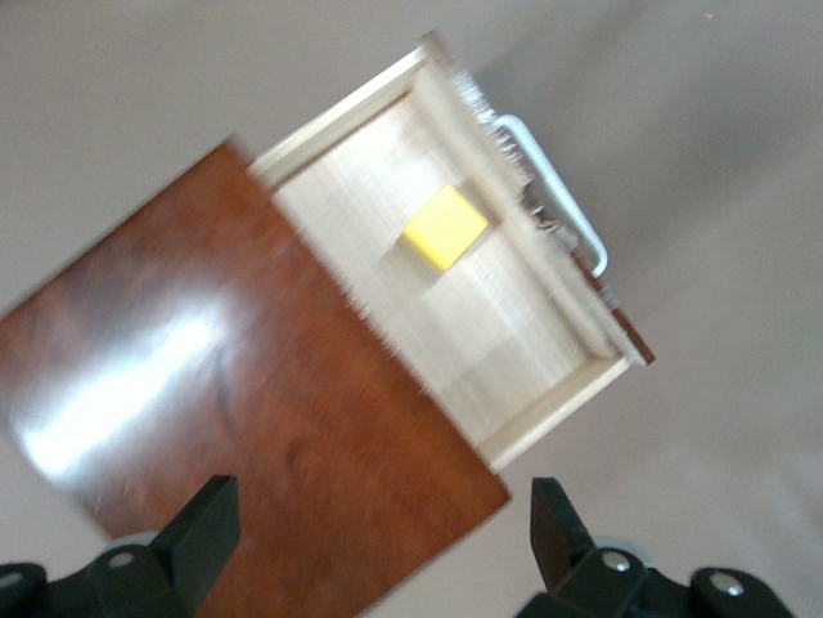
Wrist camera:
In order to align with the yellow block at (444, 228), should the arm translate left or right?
I'd say right.

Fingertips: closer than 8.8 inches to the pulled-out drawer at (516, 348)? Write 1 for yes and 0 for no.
0

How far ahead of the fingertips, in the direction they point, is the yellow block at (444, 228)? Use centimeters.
Roughly 36 centimeters ahead of the tips.

